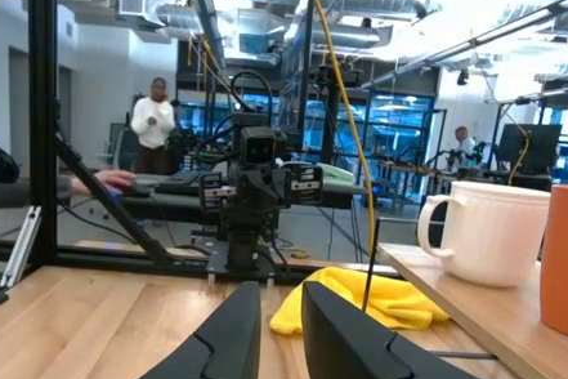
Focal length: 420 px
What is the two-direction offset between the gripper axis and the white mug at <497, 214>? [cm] You'd move 21.1 cm to the right and 6.5 cm down.
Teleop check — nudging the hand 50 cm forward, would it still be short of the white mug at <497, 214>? no
